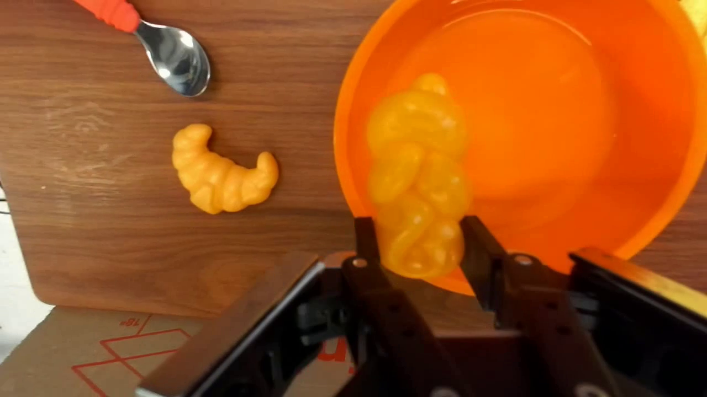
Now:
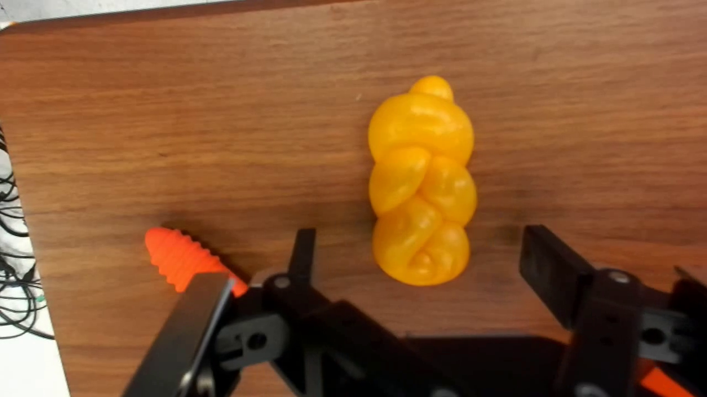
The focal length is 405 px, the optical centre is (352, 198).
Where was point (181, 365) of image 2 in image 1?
on the gripper
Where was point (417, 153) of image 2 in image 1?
moved
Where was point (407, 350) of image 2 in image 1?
on the gripper
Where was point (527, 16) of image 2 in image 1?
out of view
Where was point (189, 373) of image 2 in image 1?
on the gripper
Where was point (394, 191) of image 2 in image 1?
moved
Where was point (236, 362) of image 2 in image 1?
on the gripper
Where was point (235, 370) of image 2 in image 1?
on the gripper
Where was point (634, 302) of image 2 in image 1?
on the gripper
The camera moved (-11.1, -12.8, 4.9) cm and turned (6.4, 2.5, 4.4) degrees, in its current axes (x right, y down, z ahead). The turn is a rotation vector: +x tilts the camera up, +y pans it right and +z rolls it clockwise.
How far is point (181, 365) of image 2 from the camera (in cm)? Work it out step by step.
Match in image 1: it moves with the camera, so can't triangulate
Estimated depth ~ 8.4 cm
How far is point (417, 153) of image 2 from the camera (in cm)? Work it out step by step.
Match in image 1: it moved, so can't triangulate
Estimated depth ~ 14.4 cm
